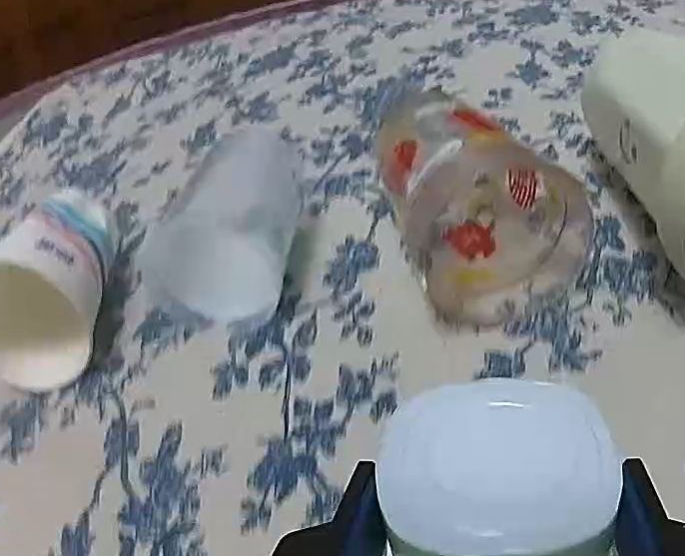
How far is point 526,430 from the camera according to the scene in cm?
10.9

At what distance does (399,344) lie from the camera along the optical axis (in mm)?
228

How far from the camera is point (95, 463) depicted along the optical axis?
0.222m

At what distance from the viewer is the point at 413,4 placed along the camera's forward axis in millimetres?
577

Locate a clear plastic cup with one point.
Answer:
[230, 235]

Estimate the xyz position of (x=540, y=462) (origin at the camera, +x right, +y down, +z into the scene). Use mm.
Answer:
(35, 33, 102)

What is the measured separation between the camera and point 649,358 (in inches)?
7.57

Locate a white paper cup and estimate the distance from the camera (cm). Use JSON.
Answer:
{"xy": [35, 294], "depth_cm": 24.3}

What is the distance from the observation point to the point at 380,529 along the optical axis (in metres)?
0.107

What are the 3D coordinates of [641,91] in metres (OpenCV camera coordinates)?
(0.112, -0.076, 0.211)

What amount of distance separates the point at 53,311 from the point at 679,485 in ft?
0.816

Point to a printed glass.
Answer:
(484, 215)

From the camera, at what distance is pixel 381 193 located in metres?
0.312

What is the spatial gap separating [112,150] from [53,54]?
1.092 m

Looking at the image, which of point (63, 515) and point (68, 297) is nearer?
point (63, 515)

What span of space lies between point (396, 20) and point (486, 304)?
0.400m

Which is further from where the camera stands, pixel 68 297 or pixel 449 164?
pixel 68 297

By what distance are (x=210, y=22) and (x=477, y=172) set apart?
1193mm

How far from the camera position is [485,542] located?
0.091m

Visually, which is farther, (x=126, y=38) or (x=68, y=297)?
(x=126, y=38)
